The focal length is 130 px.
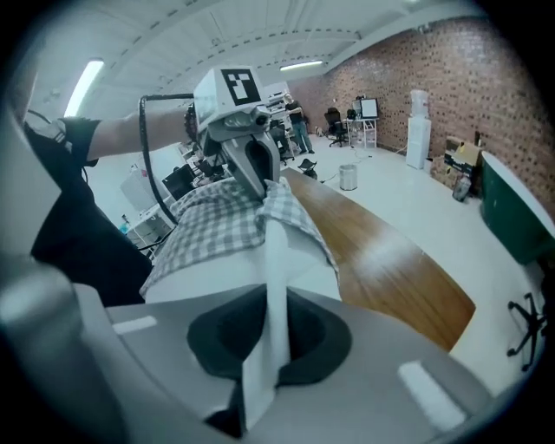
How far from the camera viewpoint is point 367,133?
2509mm

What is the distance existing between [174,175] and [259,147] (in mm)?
2386

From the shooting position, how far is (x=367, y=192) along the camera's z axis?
1547mm

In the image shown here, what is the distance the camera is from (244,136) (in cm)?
16.9

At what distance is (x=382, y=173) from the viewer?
1.737 metres

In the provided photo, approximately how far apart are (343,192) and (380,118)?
244.1 cm

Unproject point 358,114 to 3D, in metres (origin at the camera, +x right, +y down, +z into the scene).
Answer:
(1.916, -2.445, 2.275)

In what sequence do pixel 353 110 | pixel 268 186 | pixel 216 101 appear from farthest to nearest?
pixel 353 110
pixel 268 186
pixel 216 101

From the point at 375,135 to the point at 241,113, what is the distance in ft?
12.519

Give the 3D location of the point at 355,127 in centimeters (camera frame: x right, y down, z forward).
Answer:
(203.9, -235.6, 270.1)

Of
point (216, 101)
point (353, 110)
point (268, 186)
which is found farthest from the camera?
point (353, 110)

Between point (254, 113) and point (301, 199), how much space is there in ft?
1.423

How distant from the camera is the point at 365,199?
1.476 meters

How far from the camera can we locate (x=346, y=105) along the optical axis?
2.850 meters

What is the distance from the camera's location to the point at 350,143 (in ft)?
10.189

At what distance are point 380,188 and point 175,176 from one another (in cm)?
314.2

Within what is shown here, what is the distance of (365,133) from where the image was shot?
2429 millimetres

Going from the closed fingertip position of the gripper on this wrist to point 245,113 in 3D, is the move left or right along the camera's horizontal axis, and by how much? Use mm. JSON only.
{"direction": "left", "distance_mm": 35}

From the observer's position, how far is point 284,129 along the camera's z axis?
2806 millimetres

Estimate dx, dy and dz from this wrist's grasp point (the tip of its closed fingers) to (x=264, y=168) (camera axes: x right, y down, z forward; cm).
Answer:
(-1.4, -13.8, 10.9)

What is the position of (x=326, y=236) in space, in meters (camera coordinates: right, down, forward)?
(0.149, 0.052, 0.375)

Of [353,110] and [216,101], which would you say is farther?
[353,110]

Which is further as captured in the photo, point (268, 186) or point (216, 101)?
point (268, 186)

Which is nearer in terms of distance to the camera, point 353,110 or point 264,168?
point 264,168

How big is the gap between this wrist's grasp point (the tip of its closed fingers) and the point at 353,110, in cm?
390.2

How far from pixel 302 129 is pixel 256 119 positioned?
3.907 m
